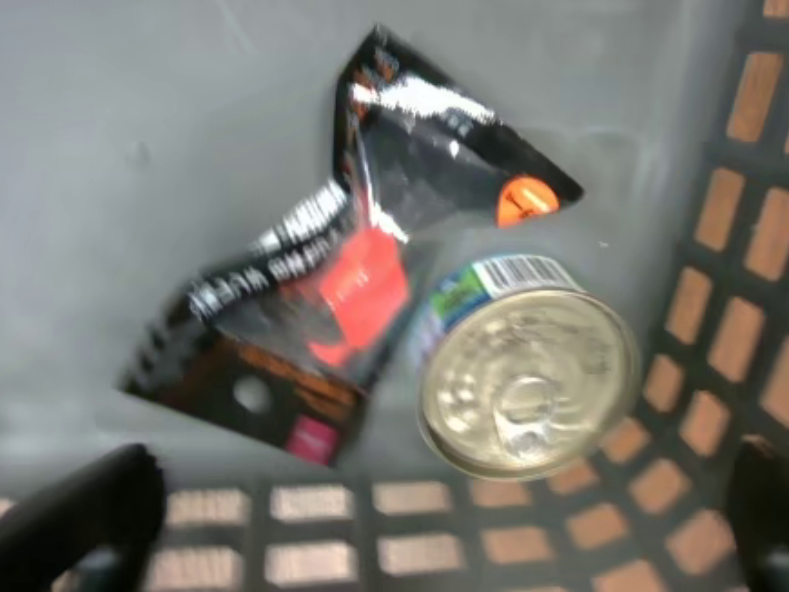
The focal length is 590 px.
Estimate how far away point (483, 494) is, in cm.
21.6
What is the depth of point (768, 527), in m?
0.08
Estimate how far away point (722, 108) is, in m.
0.19
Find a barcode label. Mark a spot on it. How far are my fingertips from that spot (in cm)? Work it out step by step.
Where the fingertips would meet: at (439, 474), depth ≈ 9.5 cm
Barcode label: at (510, 273), depth ≈ 19.2 cm
Ahead = object depth − fingertip depth = 19.2 − 9.5 = 9.7 cm
Right of the fingertips ≈ 2.2 cm
Down from the fingertips ≈ -3.1 cm
Total distance = √(ahead² + right² + down²) = √(9.7² + 2.2² + (-3.1)²) = 10.4 cm
